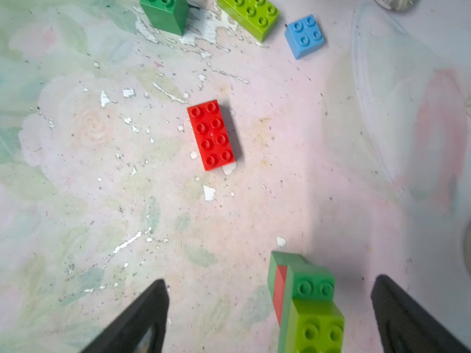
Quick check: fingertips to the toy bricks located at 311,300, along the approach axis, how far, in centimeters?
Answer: 3.9 centimeters.
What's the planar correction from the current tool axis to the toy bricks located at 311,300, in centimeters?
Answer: 3.0 centimeters to the right, 6.8 centimeters down.
